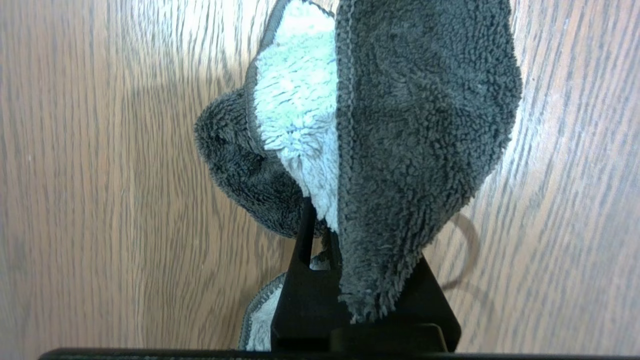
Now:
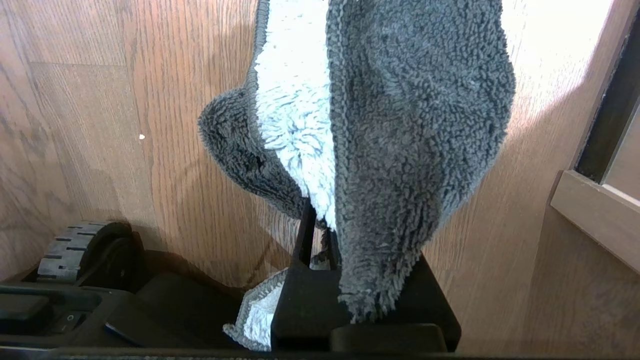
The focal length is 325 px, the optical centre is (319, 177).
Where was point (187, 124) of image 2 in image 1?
out of view
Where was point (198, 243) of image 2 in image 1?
out of view
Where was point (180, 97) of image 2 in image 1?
out of view
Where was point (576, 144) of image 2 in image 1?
out of view
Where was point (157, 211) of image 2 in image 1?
out of view
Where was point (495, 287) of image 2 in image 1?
out of view
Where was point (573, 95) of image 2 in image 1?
out of view
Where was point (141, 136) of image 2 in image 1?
out of view
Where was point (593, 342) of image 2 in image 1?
out of view
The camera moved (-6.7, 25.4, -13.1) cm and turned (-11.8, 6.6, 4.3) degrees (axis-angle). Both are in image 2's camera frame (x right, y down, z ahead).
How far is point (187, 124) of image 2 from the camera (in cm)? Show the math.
Match in image 1: out of view, so can't triangulate
Depth by eye ~ 45.2 cm
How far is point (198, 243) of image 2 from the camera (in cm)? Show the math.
Match in image 1: out of view, so can't triangulate
Depth by eye ~ 52.7 cm
